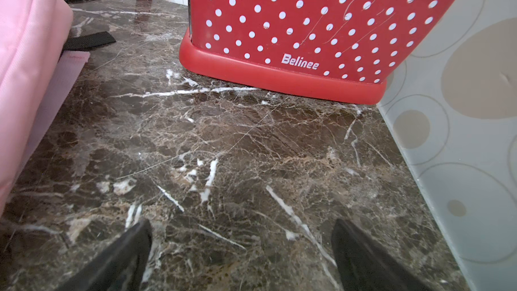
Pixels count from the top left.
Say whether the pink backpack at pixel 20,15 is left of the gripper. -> Yes
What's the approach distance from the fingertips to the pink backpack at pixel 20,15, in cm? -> 9.5
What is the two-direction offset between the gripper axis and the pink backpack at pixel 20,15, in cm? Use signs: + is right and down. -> [-16.5, -9.1]
